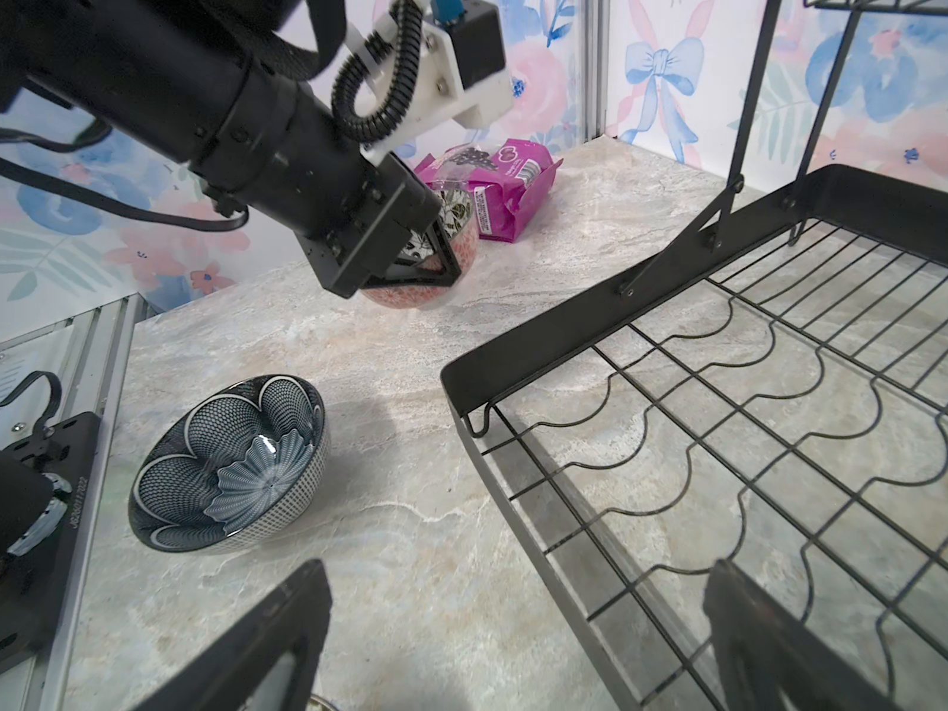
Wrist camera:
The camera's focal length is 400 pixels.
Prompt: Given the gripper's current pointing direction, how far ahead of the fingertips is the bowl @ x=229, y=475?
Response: Approx. 15.7 cm.

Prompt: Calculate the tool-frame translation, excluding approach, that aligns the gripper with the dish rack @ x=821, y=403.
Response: It's 20.2 cm to the right and 6.0 cm down.

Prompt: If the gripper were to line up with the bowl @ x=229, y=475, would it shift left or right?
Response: Going by the photo, left.

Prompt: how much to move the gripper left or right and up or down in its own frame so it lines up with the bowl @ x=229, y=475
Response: In gripper coordinates, pointing the fingers straight at the bowl @ x=229, y=475 calls for a shift of 21.3 cm to the left and 11.3 cm down.

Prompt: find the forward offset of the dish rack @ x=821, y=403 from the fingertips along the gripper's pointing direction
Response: 16.8 cm in the pointing direction.

